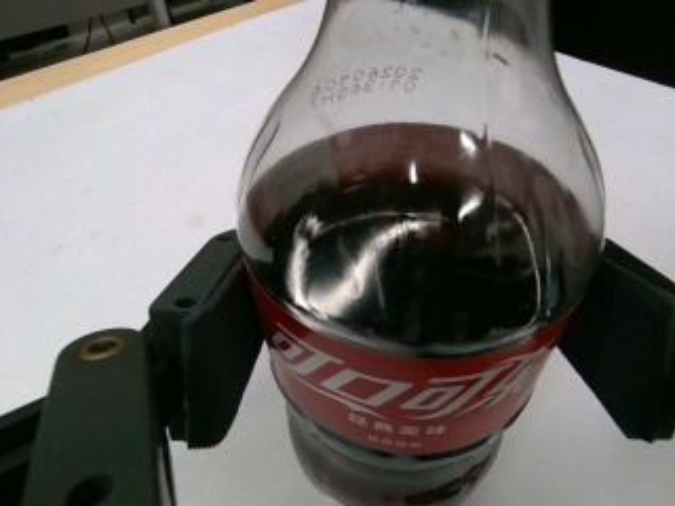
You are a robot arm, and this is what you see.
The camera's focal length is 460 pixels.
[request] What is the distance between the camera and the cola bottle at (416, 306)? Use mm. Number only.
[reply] 64
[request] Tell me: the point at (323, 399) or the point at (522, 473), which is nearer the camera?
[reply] point at (323, 399)
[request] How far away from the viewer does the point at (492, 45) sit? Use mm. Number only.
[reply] 60
